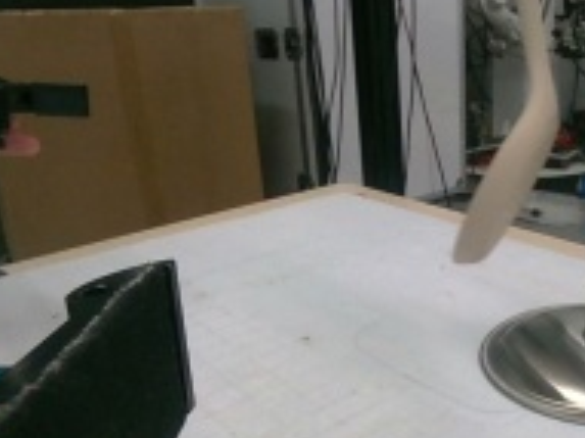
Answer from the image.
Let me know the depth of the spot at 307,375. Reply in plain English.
The spot at 307,375 sits 16.2 inches from the camera.
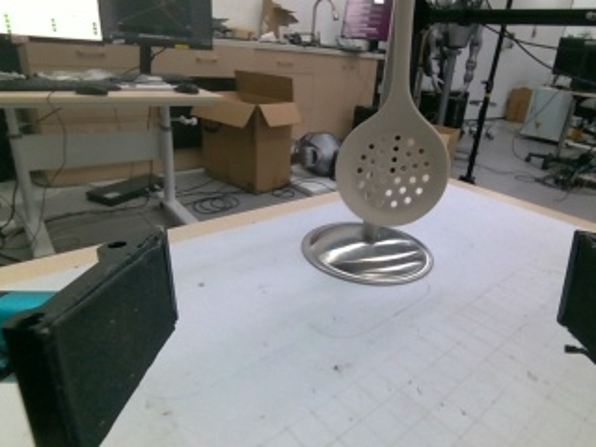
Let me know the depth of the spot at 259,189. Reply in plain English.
The spot at 259,189 sits 95.8 inches from the camera.
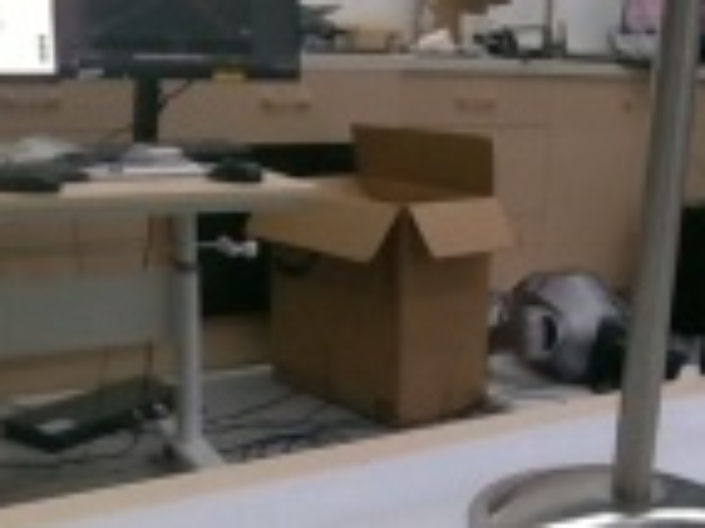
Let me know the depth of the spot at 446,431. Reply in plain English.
The spot at 446,431 sits 24.8 inches from the camera.
